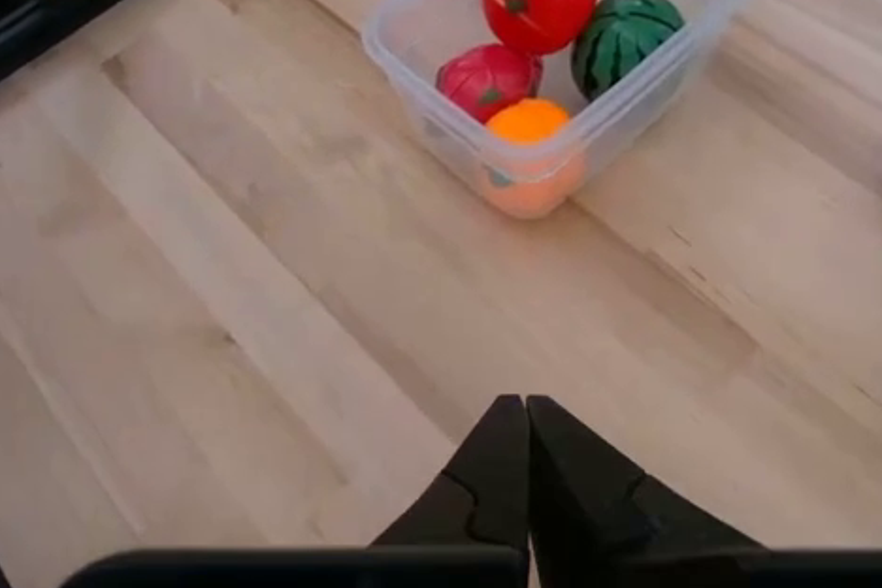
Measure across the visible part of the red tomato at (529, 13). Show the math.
Real span ≈ 5.2 cm
Edges: (485, 13), (590, 13)
Span in the image = 590 - 485 = 105 px
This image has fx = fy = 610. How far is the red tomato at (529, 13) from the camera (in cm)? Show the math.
Depth = focal length * real span / span in the image = 610 * 5.2 / 105 = 30.2 cm
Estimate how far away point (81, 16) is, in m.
0.425
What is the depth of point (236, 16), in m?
0.418
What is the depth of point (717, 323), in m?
0.303
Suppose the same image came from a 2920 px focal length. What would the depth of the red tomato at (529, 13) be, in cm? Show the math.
Depth = focal length * real span / span in the image = 2920 * 5.2 / 105 = 144.6 cm
